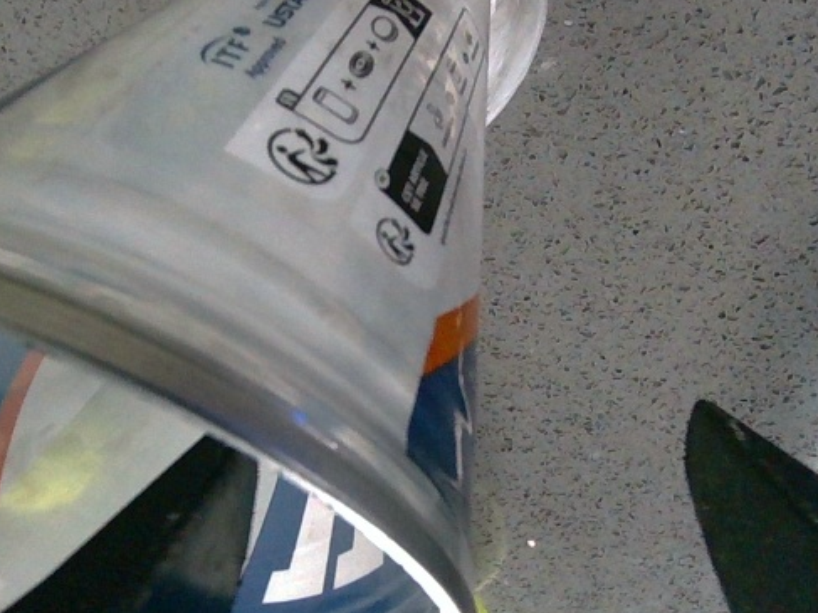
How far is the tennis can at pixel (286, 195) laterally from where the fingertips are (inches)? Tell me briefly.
Measured left/right from the fingertips, the tennis can at pixel (286, 195) sits 0.8 in left.

